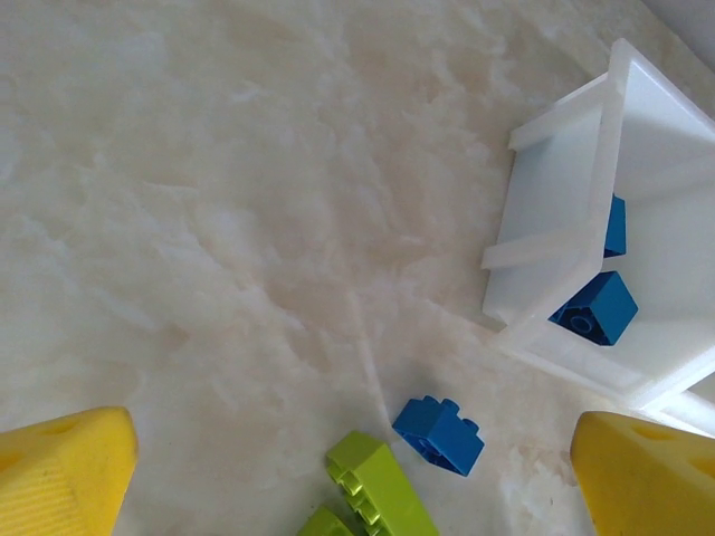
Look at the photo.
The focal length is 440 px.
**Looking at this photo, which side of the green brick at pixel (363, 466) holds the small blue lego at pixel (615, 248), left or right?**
Right.

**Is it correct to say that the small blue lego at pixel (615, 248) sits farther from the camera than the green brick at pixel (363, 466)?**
Yes.

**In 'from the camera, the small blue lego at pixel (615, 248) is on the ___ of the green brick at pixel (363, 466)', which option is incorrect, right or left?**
Left.

